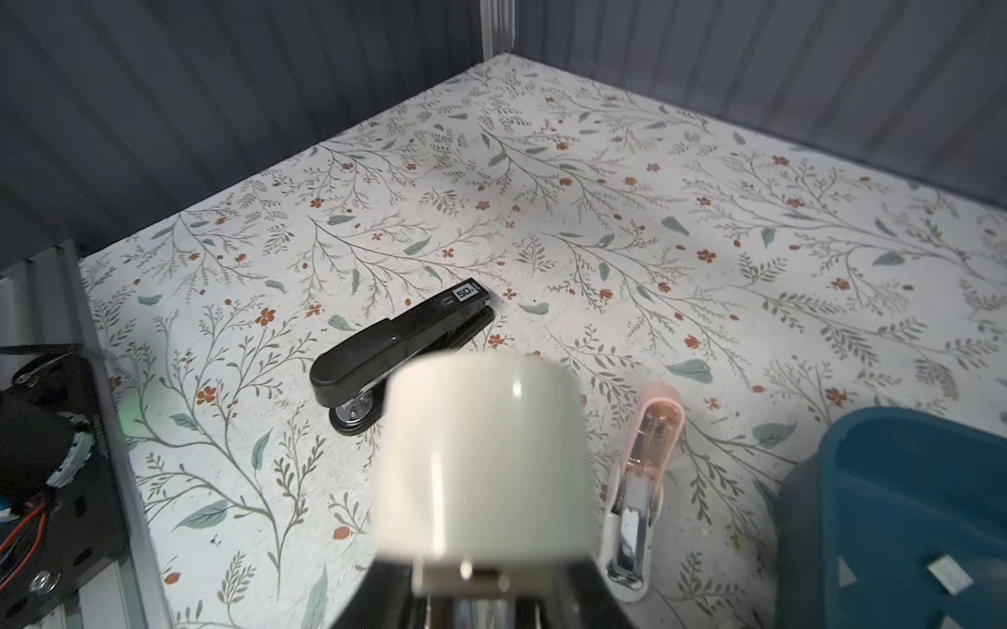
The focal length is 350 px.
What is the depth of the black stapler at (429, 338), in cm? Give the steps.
Actual span ~ 14.3 cm
Edge pixels: (322, 405), (488, 303)
Span in the image = sqrt((488 - 322)**2 + (405 - 303)**2) = 195 px
Distance from the camera = focal length * actual span / span in the image = 350 * 14.3 / 195 = 25.7 cm
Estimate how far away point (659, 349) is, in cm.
28.7
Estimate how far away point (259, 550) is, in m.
0.226
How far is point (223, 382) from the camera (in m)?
0.300
